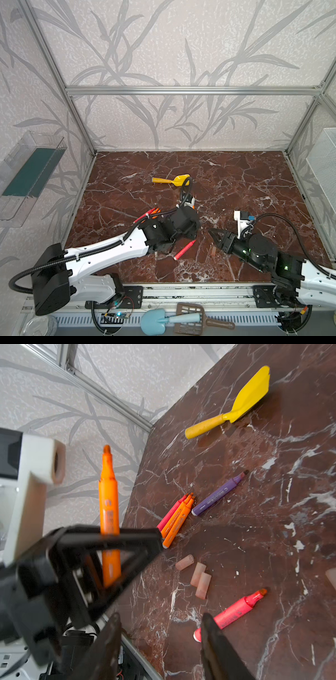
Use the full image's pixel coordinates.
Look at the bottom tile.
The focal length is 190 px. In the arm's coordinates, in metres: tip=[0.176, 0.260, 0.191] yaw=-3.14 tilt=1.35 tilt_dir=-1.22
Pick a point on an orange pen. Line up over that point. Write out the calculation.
Orange pen: pixel (108, 495)
Spot straight below the gripper: (319, 647)
Gap right in the image ≈ -0.024 m
Gap up in the image ≈ 0.086 m
Image right, in the arm's axes = (cos(yaw), sin(yaw)) = (cos(-3.14), sin(-3.14)) = (-1.000, -0.002)
Image up, in the arm's axes = (-sin(yaw), cos(yaw)) = (0.002, -1.000)
Move = gap right × image right + gap up × image up = -0.024 × (-1.000, -0.002) + 0.086 × (0.002, -1.000) = (0.024, -0.086) m
Goal = tip + move = (0.176, 0.260) + (0.024, -0.086) = (0.200, 0.174) m
Length of the move = √(0.024² + (-0.086)²) = 0.089 m
Already lined up (within 0.02 m)? 0.089 ≥ 0.02, so no
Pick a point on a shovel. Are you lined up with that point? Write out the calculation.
Shovel: pixel (234, 407)
Spot straight below the gripper: (319, 647)
Gap right in the image ≈ 0.039 m, ignoring height (the point only appears left of the landing spot because of the viewpoint)
Gap up in the image ≈ 0.382 m
Image right, in the arm's axes = (cos(yaw), sin(yaw)) = (cos(-3.14), sin(-3.14)) = (-1.000, -0.002)
Image up, in the arm's axes = (-sin(yaw), cos(yaw)) = (0.002, -1.000)
Move = gap right × image right + gap up × image up = 0.039 × (-1.000, -0.002) + 0.382 × (0.002, -1.000) = (-0.038, -0.382) m
Goal = tip + move = (0.176, 0.260) + (-0.038, -0.382) = (0.138, -0.122) m
Length of the move = √((-0.038)² + (-0.382)²) = 0.384 m
Lined up (within 0.02 m)? 0.384 ≥ 0.02, so no
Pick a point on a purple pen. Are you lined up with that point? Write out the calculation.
Purple pen: pixel (219, 494)
Spot straight below the gripper: (319, 647)
Gap right in the image ≈ -0.046 m
Gap up in the image ≈ 0.216 m
Image right, in the arm's axes = (cos(yaw), sin(yaw)) = (cos(-3.14), sin(-3.14)) = (-1.000, -0.002)
Image up, in the arm's axes = (-sin(yaw), cos(yaw)) = (0.002, -1.000)
Move = gap right × image right + gap up × image up = -0.046 × (-1.000, -0.002) + 0.216 × (0.002, -1.000) = (0.046, -0.216) m
Goal = tip + move = (0.176, 0.260) + (0.046, -0.216) = (0.222, 0.044) m
Length of the move = √(0.046² + (-0.216)²) = 0.221 m
Lined up (within 0.02 m)? 0.221 ≥ 0.02, so no
